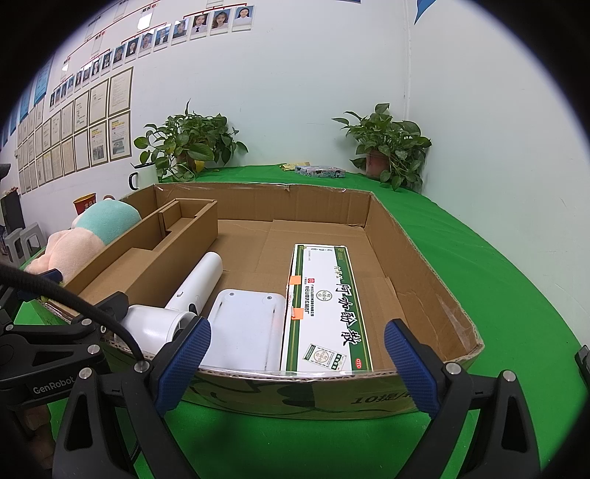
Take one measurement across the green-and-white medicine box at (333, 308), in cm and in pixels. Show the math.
Actual span ≈ 6.2 cm
Edges: (287, 308), (361, 308)
Span in pixels = 361 − 287 = 74 px
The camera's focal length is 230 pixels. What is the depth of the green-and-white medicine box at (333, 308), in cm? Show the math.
Depth = focal length × actual span / span in pixels = 230 × 6.2 / 74 = 19.3 cm
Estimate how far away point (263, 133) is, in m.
1.064
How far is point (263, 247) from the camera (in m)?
0.338
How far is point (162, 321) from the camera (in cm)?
13.0
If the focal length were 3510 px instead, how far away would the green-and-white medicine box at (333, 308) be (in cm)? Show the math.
Depth = focal length × actual span / span in pixels = 3510 × 6.2 / 74 = 294.1 cm
